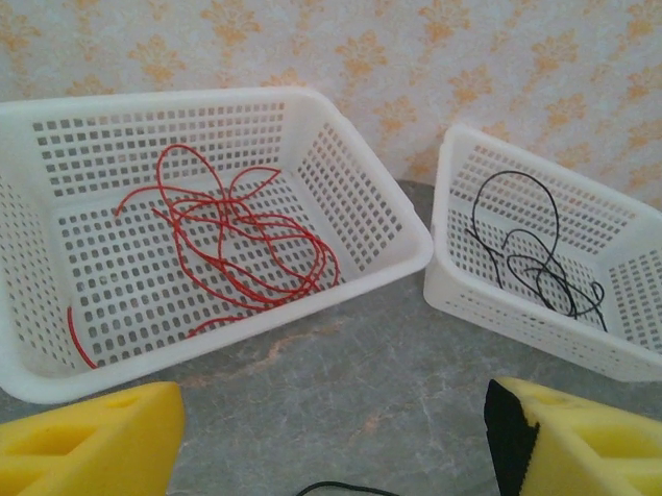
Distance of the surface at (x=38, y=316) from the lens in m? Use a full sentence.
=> The distance from the camera to the surface at (x=38, y=316) is 0.287 m.
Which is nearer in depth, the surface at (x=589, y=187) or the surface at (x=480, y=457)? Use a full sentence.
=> Comparing the surface at (x=589, y=187) and the surface at (x=480, y=457), the smaller distance from the camera belongs to the surface at (x=480, y=457).
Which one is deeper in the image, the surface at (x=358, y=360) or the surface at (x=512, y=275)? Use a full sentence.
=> Between the surface at (x=512, y=275) and the surface at (x=358, y=360), the object deeper in the scene is the surface at (x=512, y=275).
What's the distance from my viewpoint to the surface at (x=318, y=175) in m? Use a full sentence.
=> The camera depth at the surface at (x=318, y=175) is 0.496 m.
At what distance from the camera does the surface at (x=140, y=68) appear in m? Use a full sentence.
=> In this image, the depth of the surface at (x=140, y=68) is roughly 0.448 m.
